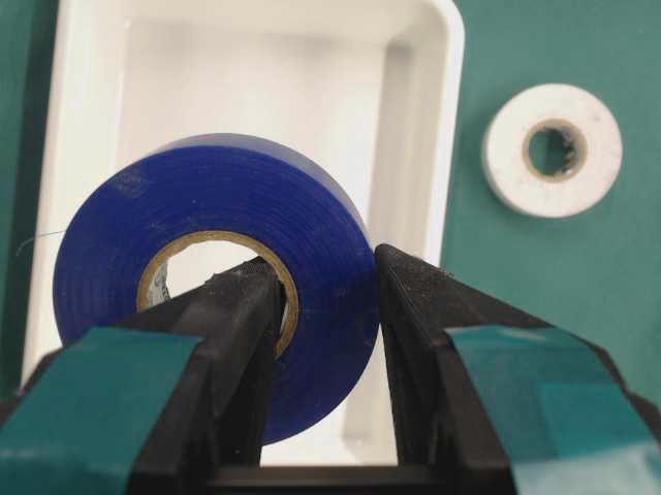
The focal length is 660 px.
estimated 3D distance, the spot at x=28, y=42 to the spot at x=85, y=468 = 402 mm
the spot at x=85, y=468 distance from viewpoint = 70 mm
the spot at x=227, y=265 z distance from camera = 391 mm
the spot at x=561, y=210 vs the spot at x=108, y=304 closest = The spot at x=108, y=304
